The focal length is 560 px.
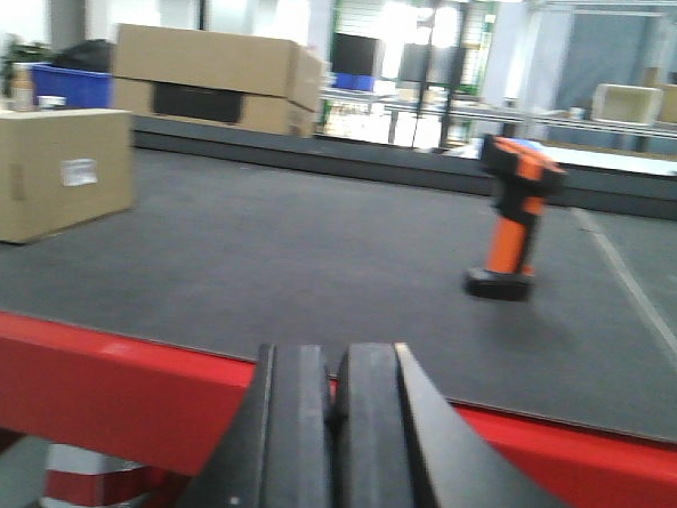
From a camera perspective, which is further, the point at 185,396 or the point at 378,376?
the point at 185,396

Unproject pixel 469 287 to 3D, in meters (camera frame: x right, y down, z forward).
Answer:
(0.154, 0.039, 0.668)

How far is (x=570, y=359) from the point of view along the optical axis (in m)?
0.54

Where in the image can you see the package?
[54, 171]

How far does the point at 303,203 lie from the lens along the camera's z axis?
3.436 ft

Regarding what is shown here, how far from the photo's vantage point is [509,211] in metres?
0.66

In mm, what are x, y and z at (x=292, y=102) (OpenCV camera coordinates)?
(-164, -540, 1982)

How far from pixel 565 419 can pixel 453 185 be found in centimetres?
120.8

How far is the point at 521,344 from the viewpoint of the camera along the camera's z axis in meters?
0.56

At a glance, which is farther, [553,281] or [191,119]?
[191,119]

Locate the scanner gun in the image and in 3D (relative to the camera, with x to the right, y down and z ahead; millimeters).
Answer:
[514,219], at (203, -40, 657)

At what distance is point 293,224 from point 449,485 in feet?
2.69

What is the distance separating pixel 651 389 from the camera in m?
0.49

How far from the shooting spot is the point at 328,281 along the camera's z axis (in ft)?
2.22

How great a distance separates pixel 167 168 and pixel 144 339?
0.82 meters

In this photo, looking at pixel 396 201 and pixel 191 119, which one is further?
pixel 191 119

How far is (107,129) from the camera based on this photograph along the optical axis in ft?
2.56

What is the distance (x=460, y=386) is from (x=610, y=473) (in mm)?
119

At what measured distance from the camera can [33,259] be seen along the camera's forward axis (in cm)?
62.6
